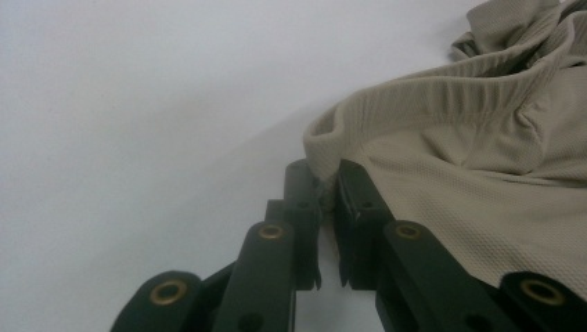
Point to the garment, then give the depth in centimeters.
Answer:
(470, 159), 14.6 centimeters

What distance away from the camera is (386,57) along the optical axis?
188mm

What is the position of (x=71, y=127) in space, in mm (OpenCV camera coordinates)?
(-103, -18, 138)

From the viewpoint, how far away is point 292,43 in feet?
0.601

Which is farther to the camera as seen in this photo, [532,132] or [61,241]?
[532,132]

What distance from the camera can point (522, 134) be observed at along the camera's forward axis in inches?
6.23

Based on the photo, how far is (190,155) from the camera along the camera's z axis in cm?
13.9

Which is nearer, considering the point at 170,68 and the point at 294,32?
the point at 170,68

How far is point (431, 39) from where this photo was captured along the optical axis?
0.665 feet

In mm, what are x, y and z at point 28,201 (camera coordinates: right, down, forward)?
(-107, 14, 120)

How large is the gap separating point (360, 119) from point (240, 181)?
5.9cm

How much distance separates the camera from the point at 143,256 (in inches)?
4.56

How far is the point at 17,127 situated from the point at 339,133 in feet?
0.473

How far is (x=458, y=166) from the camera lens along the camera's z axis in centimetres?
13.7

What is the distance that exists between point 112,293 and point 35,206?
50 mm

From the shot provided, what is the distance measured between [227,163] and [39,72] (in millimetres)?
108

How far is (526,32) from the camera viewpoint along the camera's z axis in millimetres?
179
